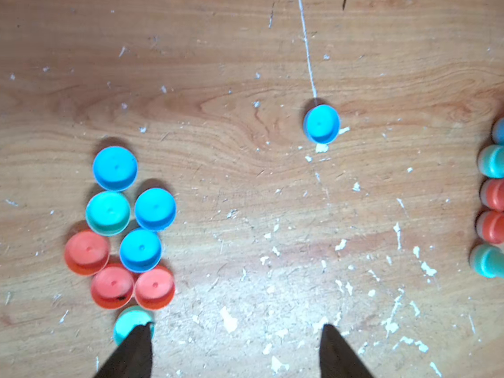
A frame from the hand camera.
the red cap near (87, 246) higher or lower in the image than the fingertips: higher
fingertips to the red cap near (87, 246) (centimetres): 13.3
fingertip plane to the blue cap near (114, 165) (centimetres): 11.0
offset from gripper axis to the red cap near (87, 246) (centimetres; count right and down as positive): (-9.2, 3.8)
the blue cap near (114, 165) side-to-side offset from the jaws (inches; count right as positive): -2.9
